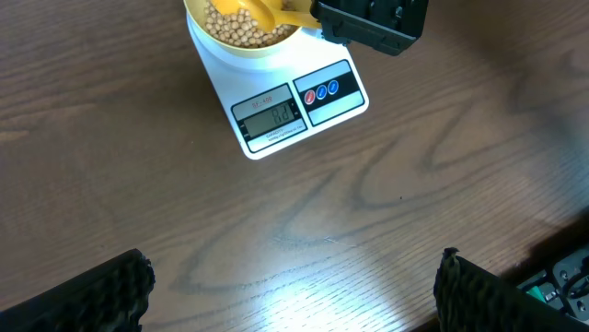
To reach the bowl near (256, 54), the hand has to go left.
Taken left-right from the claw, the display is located 2.1 cm left.
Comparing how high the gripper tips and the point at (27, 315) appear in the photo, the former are higher.
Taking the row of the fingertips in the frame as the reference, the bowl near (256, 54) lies above it.
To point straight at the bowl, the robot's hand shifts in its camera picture up.
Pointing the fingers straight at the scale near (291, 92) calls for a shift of 0.6 cm left and 0.1 cm up.
